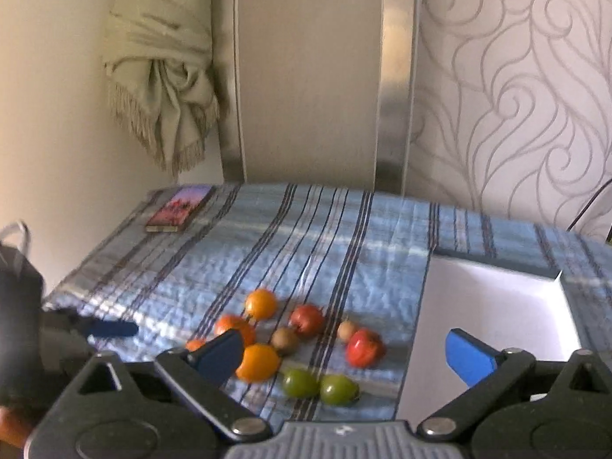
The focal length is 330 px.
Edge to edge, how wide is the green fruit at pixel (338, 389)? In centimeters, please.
Best guess: 3 cm.
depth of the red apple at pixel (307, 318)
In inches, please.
12 in from the camera.
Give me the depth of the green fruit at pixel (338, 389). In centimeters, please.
Maybe 24 cm.
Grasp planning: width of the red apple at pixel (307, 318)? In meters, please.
Best guess: 0.03 m.
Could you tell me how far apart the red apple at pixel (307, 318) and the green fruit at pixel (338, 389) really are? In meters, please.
They're about 0.08 m apart.
